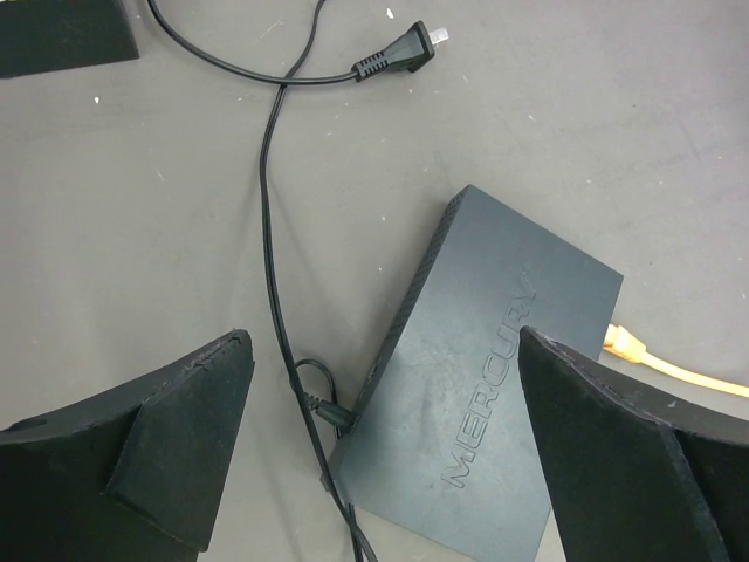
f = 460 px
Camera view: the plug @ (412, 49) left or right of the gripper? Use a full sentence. The lateral correction needed for the plug @ (412, 49) is to the right.
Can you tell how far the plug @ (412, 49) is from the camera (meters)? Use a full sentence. The image puts the plug @ (412, 49) at a depth of 0.240 metres.
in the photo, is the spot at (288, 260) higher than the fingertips Yes.
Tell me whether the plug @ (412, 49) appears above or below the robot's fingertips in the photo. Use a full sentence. In the photo, the plug @ (412, 49) is above the robot's fingertips.
